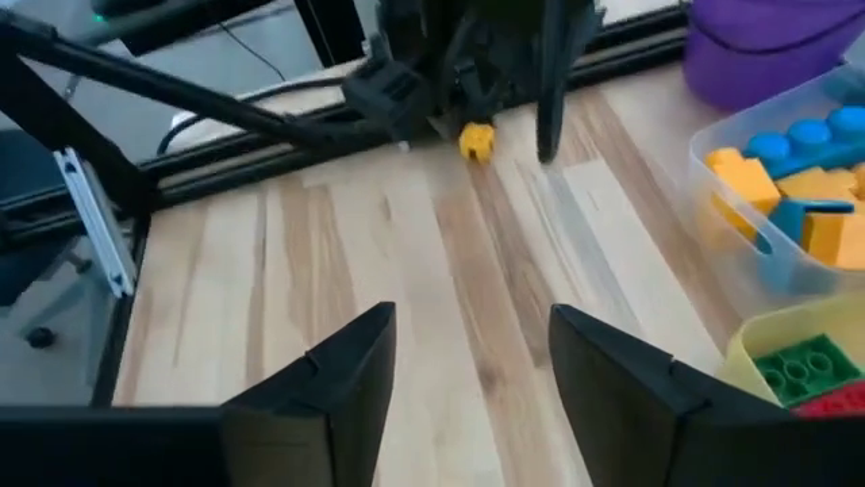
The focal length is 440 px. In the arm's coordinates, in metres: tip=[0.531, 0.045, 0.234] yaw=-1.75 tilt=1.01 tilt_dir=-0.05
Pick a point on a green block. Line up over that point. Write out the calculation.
Green block: pixel (806, 369)
Going straight down, the gripper lands at: (520, 478)
Offset right in the picture ~ 0.189 m
Offset up in the picture ~ 0.052 m
Picture right, in the arm's axes = (cos(yaw), sin(yaw)) = (cos(-1.75), sin(-1.75)) = (-0.178, -0.984)
Picture up, in the arm's axes = (-sin(yaw), cos(yaw)) = (0.984, -0.178)
Move = offset right * picture right + offset up * picture up = 0.189 * (-0.178, -0.984) + 0.052 * (0.984, -0.178) = (0.018, -0.195) m
New position = tip + move = (0.531, 0.045) + (0.018, -0.195) = (0.549, -0.150) m
Distance to move = sqrt(0.018**2 + (-0.195)**2) = 0.196 m
Lined up before moving (within 0.02 m)? 0.196 >= 0.02, so no
